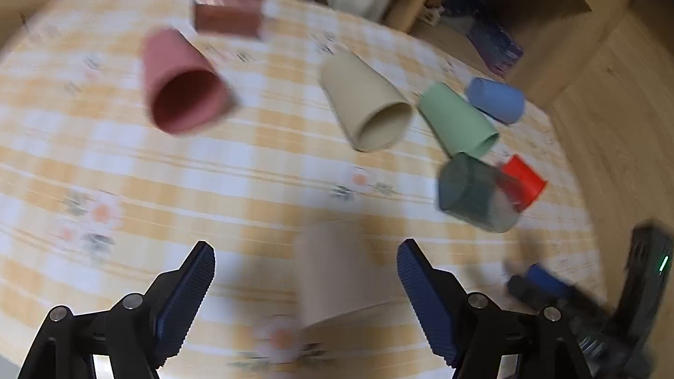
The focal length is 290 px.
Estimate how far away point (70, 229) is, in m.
0.173
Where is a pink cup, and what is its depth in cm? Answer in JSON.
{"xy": [185, 92], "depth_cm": 26.5}
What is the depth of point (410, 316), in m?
0.218
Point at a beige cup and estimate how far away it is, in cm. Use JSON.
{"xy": [372, 111], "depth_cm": 25.1}
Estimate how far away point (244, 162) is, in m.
0.256
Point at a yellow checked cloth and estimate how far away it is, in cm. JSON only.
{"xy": [63, 200], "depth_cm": 18.2}
